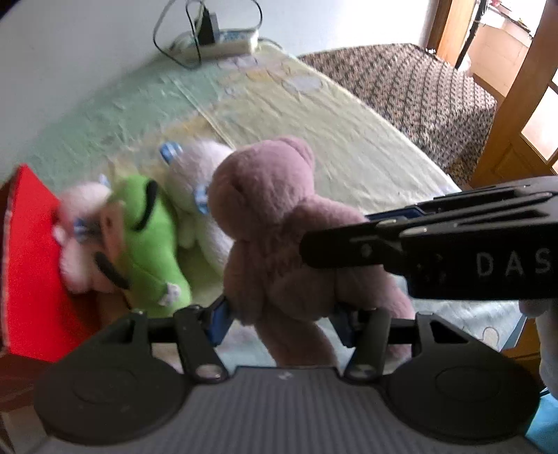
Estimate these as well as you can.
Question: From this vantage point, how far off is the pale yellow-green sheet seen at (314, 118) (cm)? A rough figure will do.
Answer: 33 cm

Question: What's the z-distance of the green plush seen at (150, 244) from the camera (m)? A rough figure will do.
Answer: 0.18 m

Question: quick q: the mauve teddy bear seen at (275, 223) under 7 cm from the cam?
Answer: nope

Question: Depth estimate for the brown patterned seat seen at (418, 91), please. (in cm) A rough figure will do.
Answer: 59 cm

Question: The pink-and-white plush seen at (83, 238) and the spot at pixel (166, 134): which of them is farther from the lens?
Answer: the spot at pixel (166, 134)

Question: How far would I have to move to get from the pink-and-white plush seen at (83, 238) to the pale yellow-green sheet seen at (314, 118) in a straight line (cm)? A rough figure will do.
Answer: 31 cm

